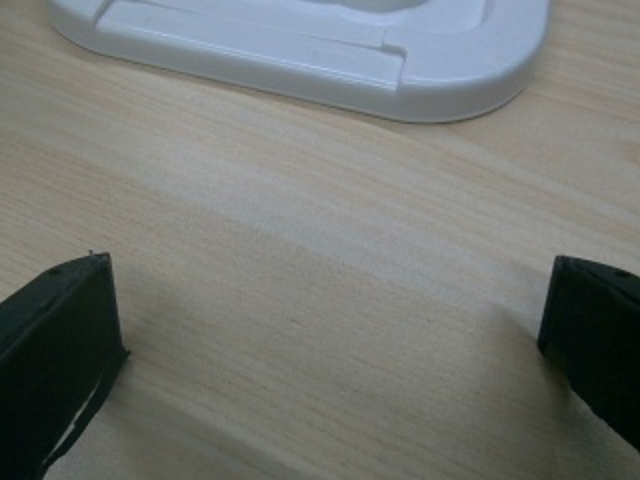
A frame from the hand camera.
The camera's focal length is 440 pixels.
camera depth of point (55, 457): 7.6 cm
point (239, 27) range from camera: 12.8 cm
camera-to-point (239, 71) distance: 12.6 cm
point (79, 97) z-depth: 12.6 cm
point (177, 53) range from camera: 12.7 cm
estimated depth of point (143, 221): 10.9 cm
